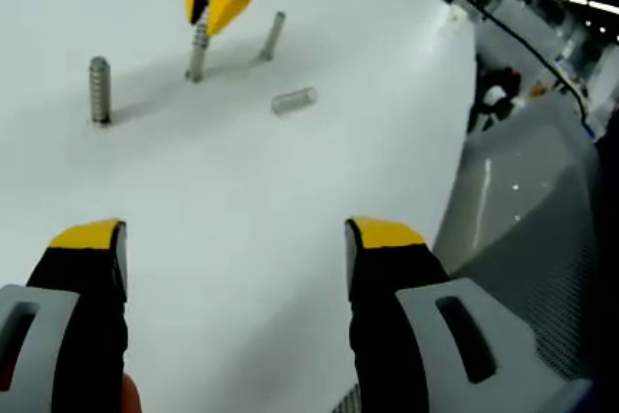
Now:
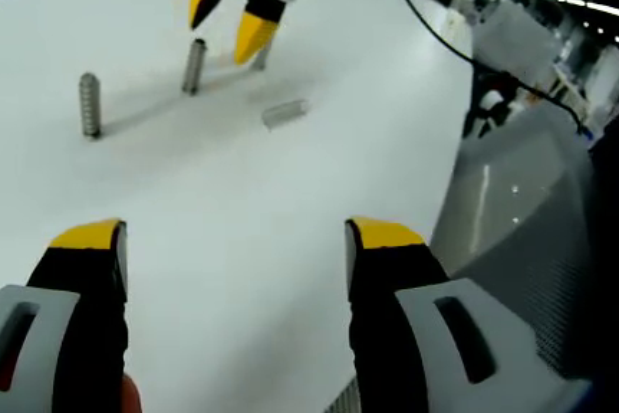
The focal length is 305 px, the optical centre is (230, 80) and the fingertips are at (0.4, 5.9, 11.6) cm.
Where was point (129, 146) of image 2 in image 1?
[137, 134]
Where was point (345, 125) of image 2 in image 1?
[351, 116]
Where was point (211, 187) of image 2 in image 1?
[219, 176]
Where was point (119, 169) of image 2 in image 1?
[126, 158]
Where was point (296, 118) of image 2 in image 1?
[304, 107]
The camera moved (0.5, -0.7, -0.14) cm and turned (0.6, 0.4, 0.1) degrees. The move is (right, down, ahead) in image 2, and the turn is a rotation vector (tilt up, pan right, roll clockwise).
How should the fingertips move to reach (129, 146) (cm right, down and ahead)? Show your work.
In image 1: (137, 134)
Lens distortion: small
Without the rotation = (137, 134) rotated by (-0.6, -0.4, -0.1) degrees = (135, 138)
Parallax in y = 138 - 146 = -8 px, too small to triangulate
Depth by eye ~ 22.6 cm
Right of the camera ~ -7.9 cm
Down from the camera ~ 5.1 cm
Offset = (right, down, depth) - fingertips = (-7.9, 5.1, 22.6) - (0.4, 5.9, 11.6) = (-8.3, -0.8, 11.0) cm
Would the fingertips close on that exact spot? no
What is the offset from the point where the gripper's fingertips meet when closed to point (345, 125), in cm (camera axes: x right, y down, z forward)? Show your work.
In image 1: (351, 116)
Lens distortion: small
Without the rotation = (351, 116) rotated by (-0.6, -0.4, -0.1) degrees = (349, 119)
Parallax in y = 119 - 125 = -6 px, too small to triangulate
Depth by eye ~ 31.4 cm
Right of the camera ~ 12.5 cm
Down from the camera ~ 4.9 cm
Offset = (right, down, depth) - fingertips = (12.5, 4.9, 31.4) - (0.4, 5.9, 11.6) = (12.1, -1.0, 19.8) cm
Would the fingertips close on that exact spot? no
